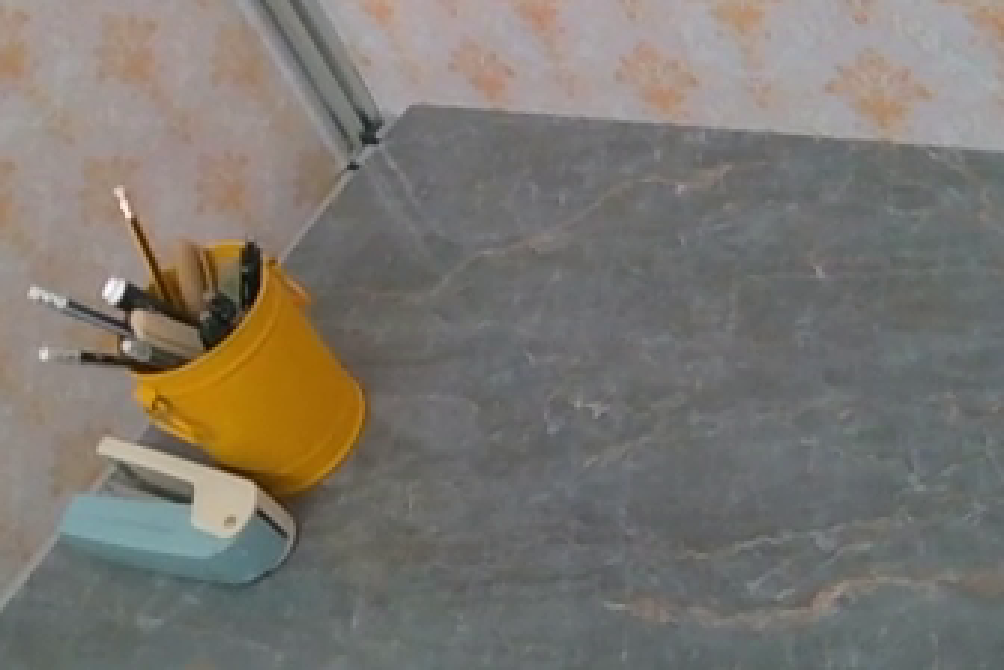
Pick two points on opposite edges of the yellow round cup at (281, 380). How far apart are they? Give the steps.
True size ≈ 8.8 cm
Edges: (206, 450), (324, 341)
Size in the image = √((324 − 206)² + (450 − 341)²) = 161 px
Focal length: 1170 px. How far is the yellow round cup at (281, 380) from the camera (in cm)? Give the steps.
Depth = focal length × true size ÷ size in the image = 1170 × 8.8 ÷ 161 = 64.0 cm
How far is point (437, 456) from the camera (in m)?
0.64
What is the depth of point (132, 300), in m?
0.62
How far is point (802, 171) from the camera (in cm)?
67.3
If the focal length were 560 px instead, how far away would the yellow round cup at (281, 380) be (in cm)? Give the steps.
Depth = focal length × true size ÷ size in the image = 560 × 8.8 ÷ 161 = 30.6 cm
